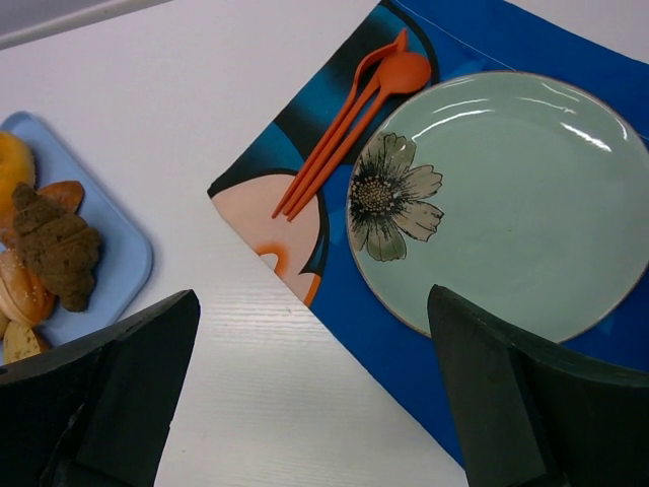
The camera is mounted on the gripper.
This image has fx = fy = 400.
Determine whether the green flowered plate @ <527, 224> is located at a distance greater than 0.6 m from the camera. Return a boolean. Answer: false
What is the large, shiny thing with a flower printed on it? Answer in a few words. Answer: A plate
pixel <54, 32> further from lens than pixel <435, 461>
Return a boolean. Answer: true
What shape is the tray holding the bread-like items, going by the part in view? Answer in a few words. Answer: Rectangular with rounded corners
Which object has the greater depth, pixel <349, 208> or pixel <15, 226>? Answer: pixel <15, 226>
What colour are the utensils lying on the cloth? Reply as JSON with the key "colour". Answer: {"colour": "orange"}
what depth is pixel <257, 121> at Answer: 0.371 m
